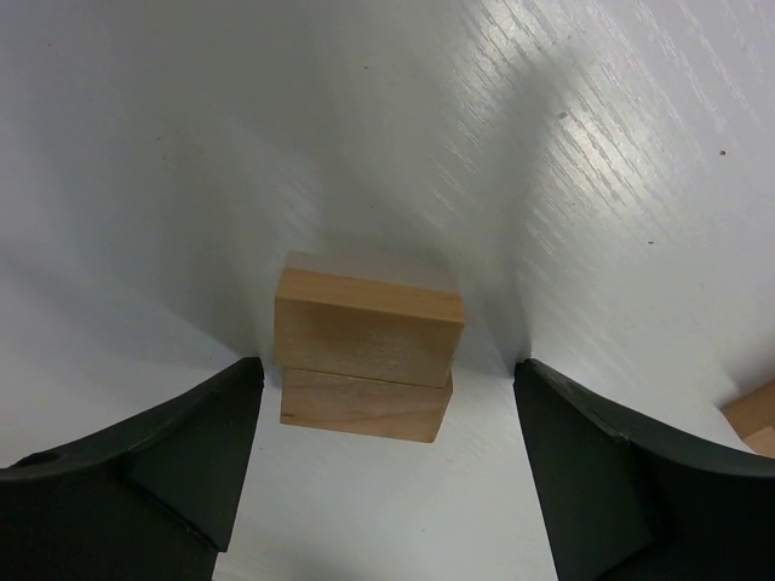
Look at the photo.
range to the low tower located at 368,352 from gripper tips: 19 millimeters
